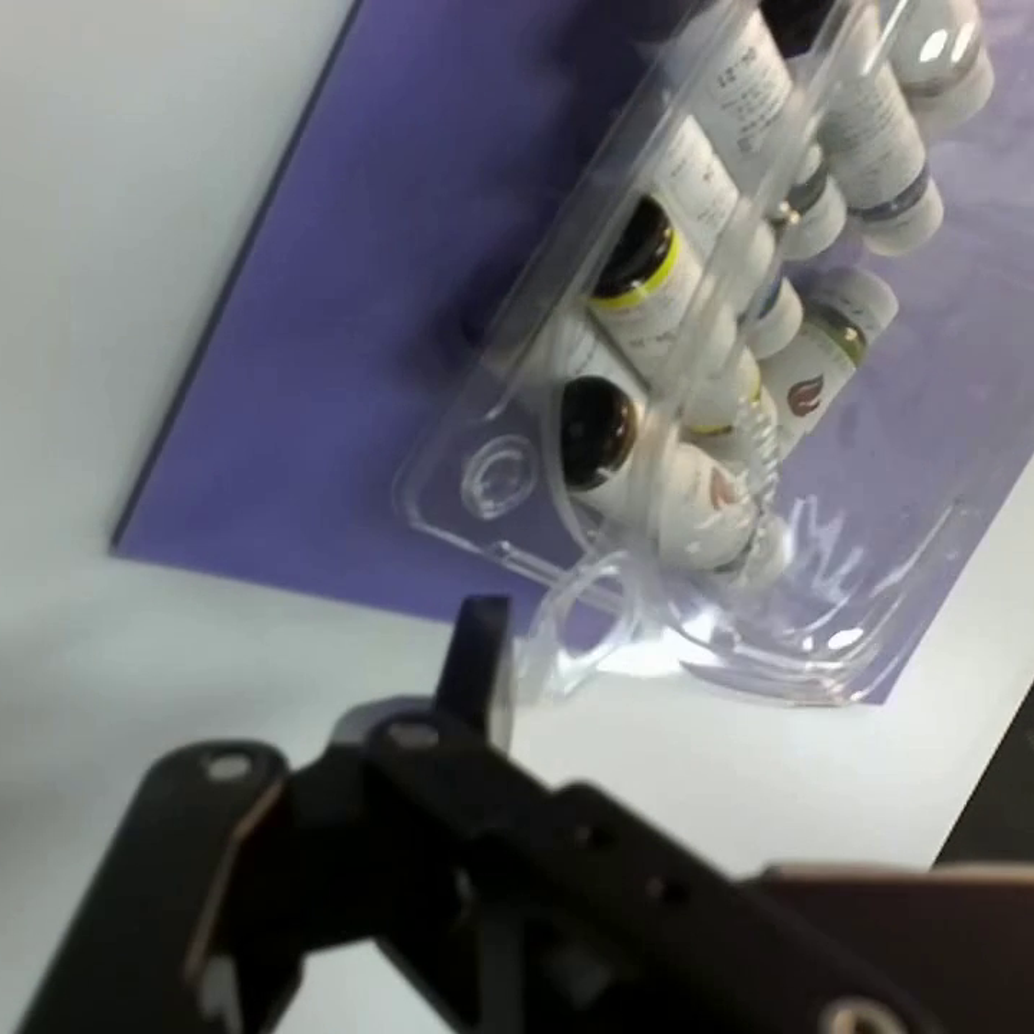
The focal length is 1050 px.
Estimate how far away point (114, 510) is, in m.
0.200
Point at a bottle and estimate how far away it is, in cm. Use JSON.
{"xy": [869, 138], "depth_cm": 24.6}
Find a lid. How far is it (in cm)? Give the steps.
Position in the image: (646, 239)
Endpoints: (615, 296), (663, 211)
Size in pixels = sqrt((663 - 615)**2 + (296 - 211)**2) = 98 px
Physical size ~ 1.9 cm
Distance from the camera = focal length * physical size / size in pixels = 1050 * 1.9 / 98 = 20.4 cm
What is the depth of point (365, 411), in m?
0.222
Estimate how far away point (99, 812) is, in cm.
23.0
